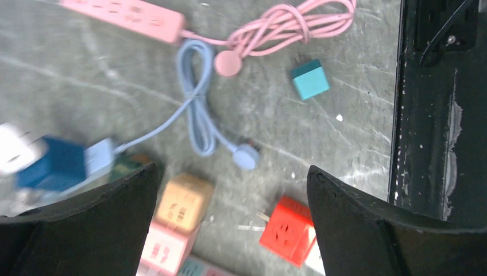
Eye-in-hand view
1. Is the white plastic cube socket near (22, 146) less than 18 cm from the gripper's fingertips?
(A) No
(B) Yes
A
